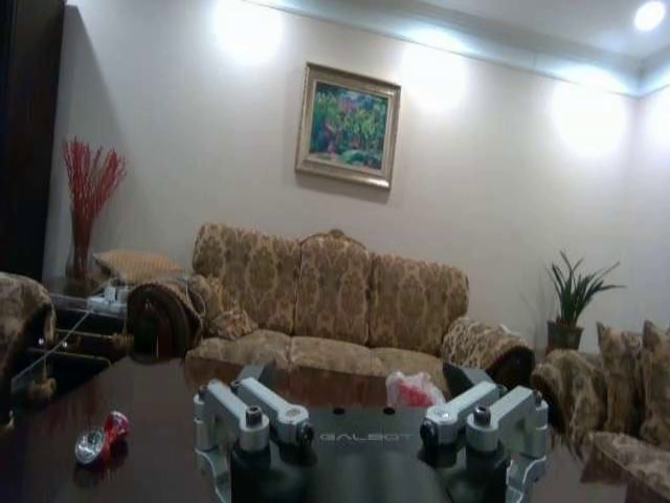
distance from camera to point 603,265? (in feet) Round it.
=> about 10 ft
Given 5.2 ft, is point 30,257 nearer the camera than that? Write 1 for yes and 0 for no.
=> 0
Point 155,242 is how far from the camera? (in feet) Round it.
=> about 9 ft
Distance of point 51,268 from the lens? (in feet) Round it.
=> about 8 ft
